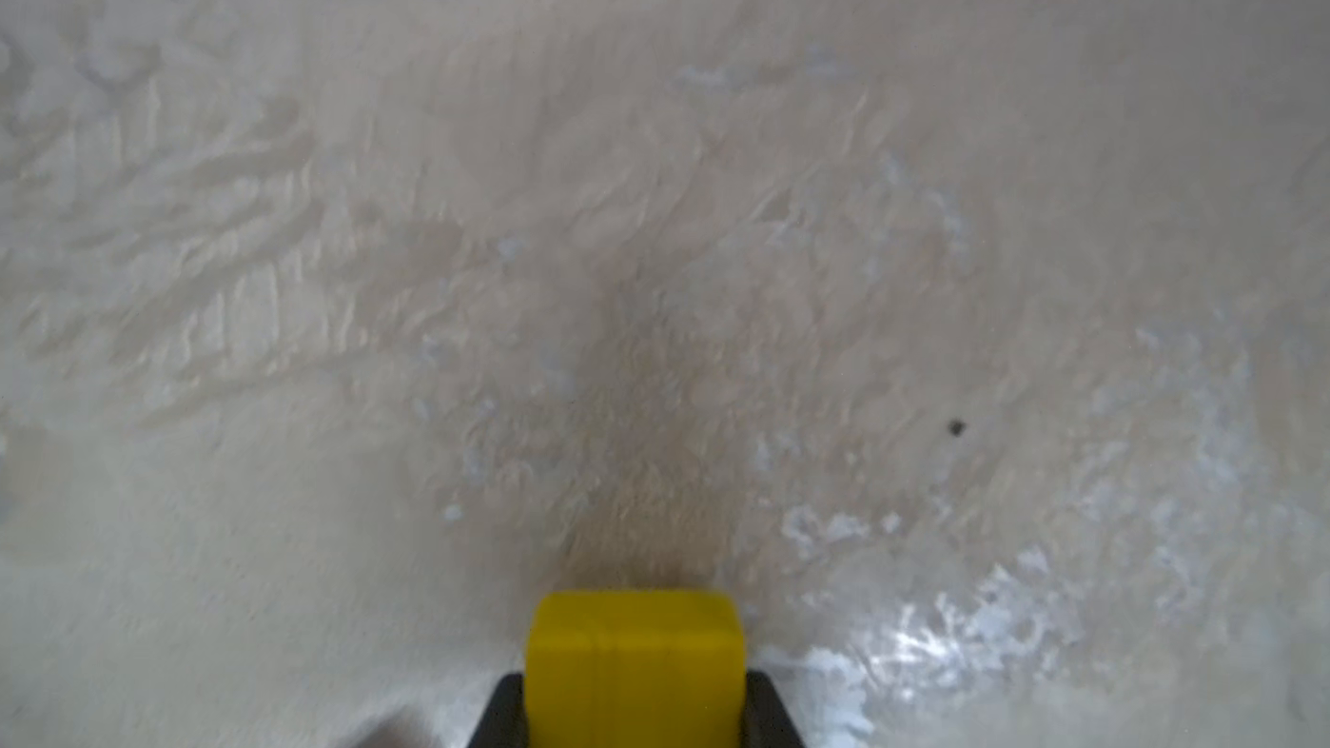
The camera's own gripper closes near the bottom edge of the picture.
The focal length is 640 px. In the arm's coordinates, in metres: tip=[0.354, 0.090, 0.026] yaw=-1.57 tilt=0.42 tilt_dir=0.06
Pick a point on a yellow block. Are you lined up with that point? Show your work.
Yellow block: at (635, 730)
Going straight down, the gripper lands at: (645, 722)
Offset right in the image ≈ -0.001 m
Offset up in the image ≈ 0.007 m
Image right, in the arm's axes = (cos(yaw), sin(yaw)) = (cos(-1.57), sin(-1.57)) = (0.001, -1.000)
Image up, in the arm's axes = (-sin(yaw), cos(yaw)) = (1.000, 0.001)
Move = offset right * image right + offset up * image up = -0.001 * (0.001, -1.000) + 0.007 * (1.000, 0.001) = (0.007, 0.001) m
Target = tip + move = (0.354, 0.090) + (0.007, 0.001) = (0.361, 0.091) m
Distance to move = sqrt(0.007^2 + 0.001^2) = 0.007 m
Lined up (within 0.02 m)? 0.007 < 0.02, so yes
